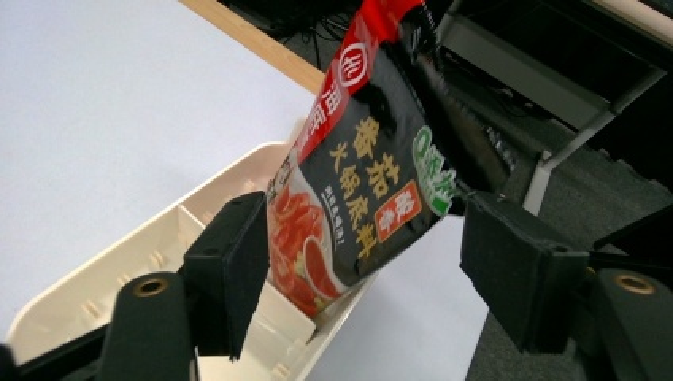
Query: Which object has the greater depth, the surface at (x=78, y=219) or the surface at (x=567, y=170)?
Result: surface at (x=567, y=170)
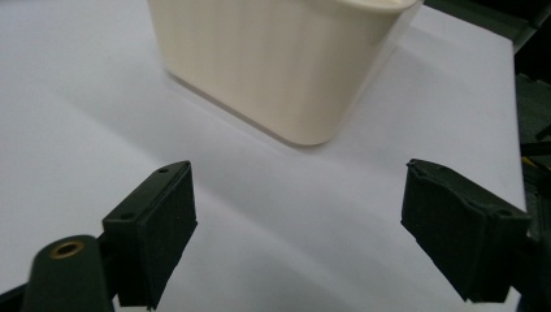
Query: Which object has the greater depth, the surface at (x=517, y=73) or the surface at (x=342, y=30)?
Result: surface at (x=517, y=73)
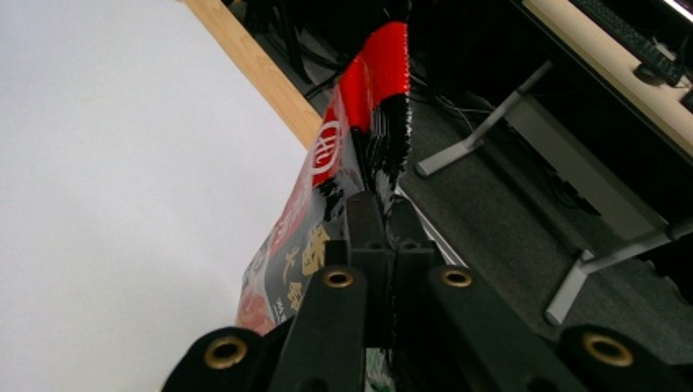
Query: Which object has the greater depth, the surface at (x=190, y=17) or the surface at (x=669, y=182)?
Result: surface at (x=669, y=182)
